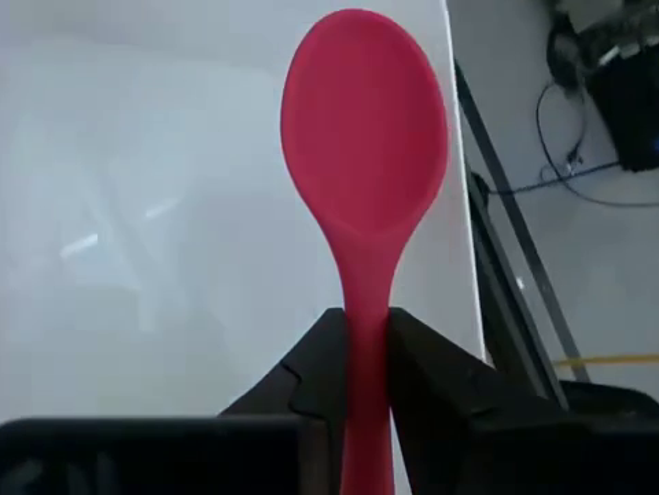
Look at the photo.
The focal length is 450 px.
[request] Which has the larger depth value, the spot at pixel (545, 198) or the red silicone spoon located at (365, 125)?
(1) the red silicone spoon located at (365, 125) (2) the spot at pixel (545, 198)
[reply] (2) the spot at pixel (545, 198)
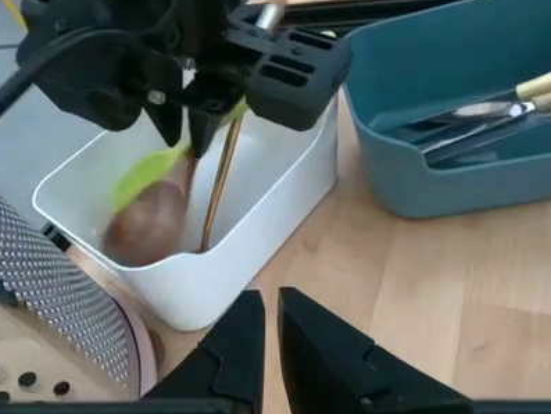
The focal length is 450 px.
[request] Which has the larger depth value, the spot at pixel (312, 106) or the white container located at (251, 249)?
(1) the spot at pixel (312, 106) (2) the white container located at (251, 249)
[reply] (2) the white container located at (251, 249)
